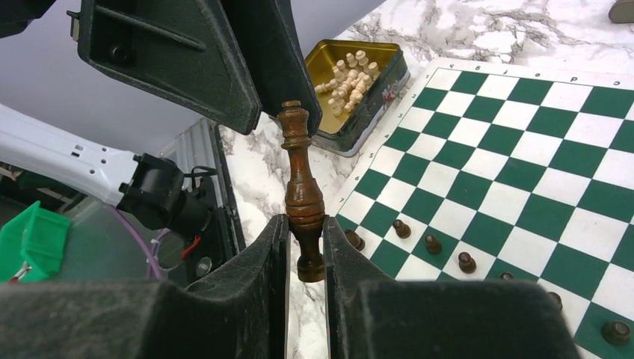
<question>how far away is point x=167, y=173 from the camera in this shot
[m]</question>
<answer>0.457 m.</answer>
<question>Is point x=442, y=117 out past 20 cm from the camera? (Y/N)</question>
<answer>Y.</answer>
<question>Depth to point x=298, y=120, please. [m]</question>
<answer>0.134 m.</answer>
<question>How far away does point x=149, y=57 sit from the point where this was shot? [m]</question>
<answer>0.137 m.</answer>
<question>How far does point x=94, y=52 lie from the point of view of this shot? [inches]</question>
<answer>5.2 in.</answer>
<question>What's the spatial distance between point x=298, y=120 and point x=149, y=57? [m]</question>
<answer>0.069 m.</answer>
